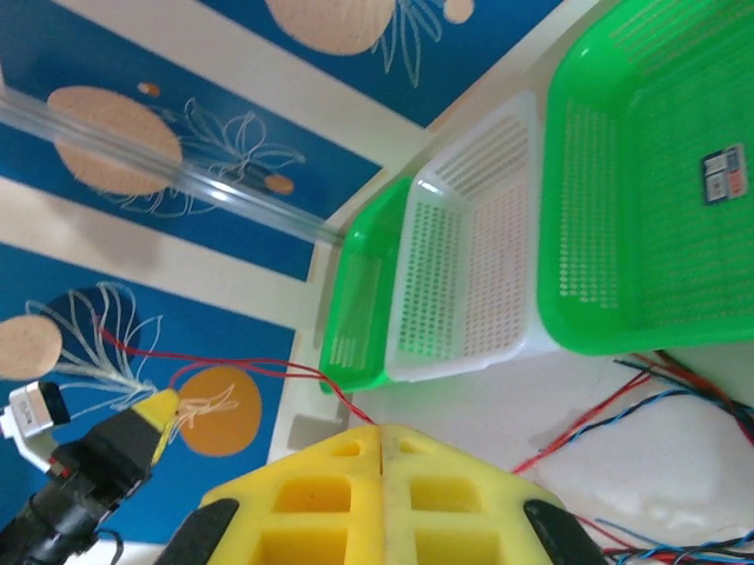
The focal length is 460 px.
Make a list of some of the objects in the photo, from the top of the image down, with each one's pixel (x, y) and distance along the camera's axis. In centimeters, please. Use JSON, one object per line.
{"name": "green plastic basket", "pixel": [647, 230], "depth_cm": 47.3}
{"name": "white plastic basket", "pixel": [464, 294], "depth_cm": 70.3}
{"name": "green plastic basket", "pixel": [355, 341], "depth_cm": 90.0}
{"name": "red wire", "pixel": [642, 378], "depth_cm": 43.2}

